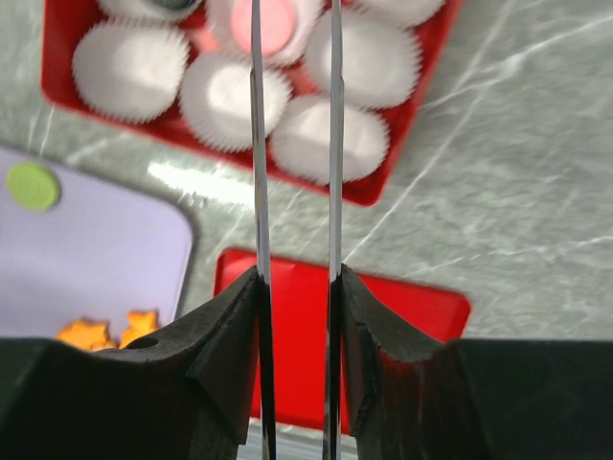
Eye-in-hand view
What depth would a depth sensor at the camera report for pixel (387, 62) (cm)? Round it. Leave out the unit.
28

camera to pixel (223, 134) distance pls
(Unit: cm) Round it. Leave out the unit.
31

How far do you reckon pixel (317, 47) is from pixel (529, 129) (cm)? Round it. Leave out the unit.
19

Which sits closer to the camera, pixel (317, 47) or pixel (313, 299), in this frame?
pixel (317, 47)

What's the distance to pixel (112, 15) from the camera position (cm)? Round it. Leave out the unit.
28

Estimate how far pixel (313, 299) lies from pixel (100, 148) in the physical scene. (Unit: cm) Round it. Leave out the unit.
24

